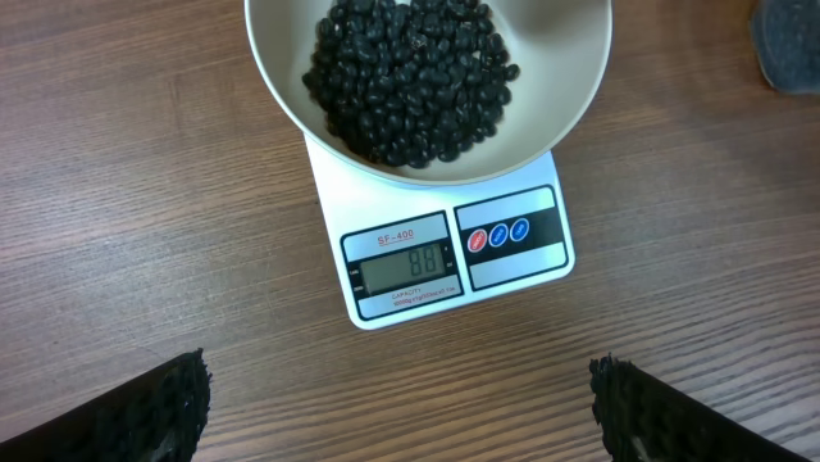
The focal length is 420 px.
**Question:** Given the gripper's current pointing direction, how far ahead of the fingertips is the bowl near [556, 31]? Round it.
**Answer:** Still 18 cm.

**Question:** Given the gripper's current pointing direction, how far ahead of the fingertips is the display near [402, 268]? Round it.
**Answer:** Still 15 cm.

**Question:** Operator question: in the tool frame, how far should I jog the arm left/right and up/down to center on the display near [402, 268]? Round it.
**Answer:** It's 1 cm left and 6 cm down in the gripper's frame.

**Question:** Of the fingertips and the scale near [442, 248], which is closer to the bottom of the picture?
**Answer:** The fingertips are nearer the bottom of the picture than the scale near [442, 248].

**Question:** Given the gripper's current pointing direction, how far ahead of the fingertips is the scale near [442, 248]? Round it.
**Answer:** Still 16 cm.

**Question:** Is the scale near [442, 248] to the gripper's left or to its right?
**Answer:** Going by the photo, right.

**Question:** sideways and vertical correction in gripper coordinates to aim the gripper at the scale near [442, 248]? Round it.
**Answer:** Aligning the claw with the scale near [442, 248] in gripper coordinates takes 2 cm right and 5 cm down.

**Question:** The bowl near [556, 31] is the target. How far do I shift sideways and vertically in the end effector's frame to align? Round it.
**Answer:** The in-plane displacement from the gripper axis to the bowl near [556, 31] amounts to 8 cm right and 7 cm up.

